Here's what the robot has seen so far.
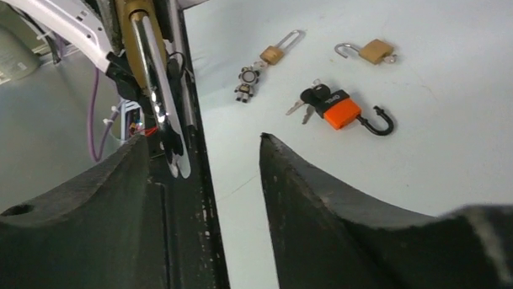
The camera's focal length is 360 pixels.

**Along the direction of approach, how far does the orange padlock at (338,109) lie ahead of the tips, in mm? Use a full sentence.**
The forward distance from the fingertips along the approach axis to the orange padlock at (338,109) is 205 millimeters.

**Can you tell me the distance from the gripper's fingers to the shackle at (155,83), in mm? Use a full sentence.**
From the fingertips, the distance to the shackle at (155,83) comes to 36 millimeters.

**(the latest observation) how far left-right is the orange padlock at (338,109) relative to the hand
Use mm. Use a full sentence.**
The off-center distance of the orange padlock at (338,109) from the gripper centerline is 174 millimeters to the right.

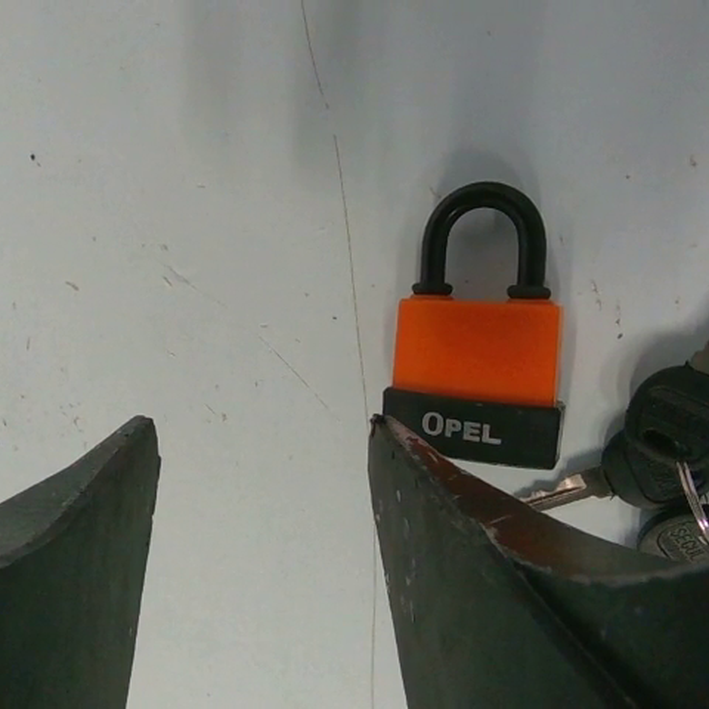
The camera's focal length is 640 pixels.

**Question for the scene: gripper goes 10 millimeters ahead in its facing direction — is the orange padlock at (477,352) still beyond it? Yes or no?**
yes

